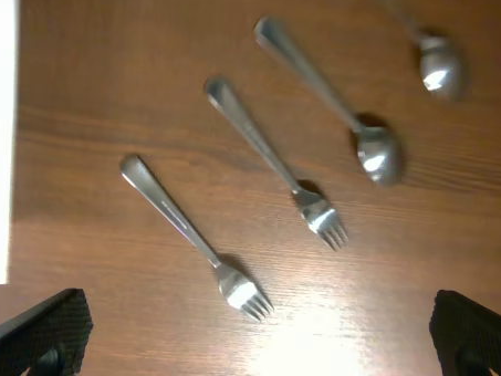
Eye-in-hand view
Operator: Looking at the wrist feed, should the fingers be moved up or down to point at the spoon located at (442, 66)?
Robot: up
Operator: Relative to the hand, does the utensil located at (378, 147) fall on the left or right?
Robot: right
Operator: The spoon located at (442, 66): how far in front of the fingers, along the direction the hand points?
Robot: 25.9 cm
